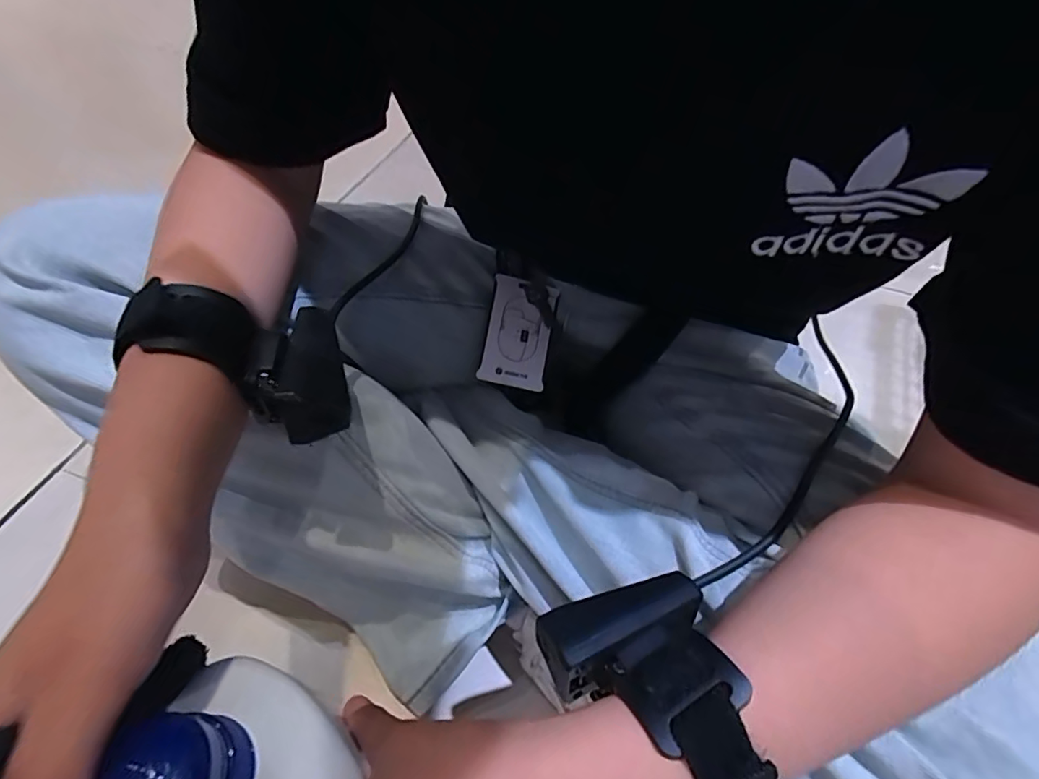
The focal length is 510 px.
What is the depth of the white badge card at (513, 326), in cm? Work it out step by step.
Edge pixels: (528, 281), (507, 386)
Physical size ≈ 8.5 cm
Size in pixels = √((528 - 507)² + (386 - 281)²) = 107 px
Distance from the camera = focal length · physical size / size in pixels = 510 · 8.5 / 107 = 40.5 cm
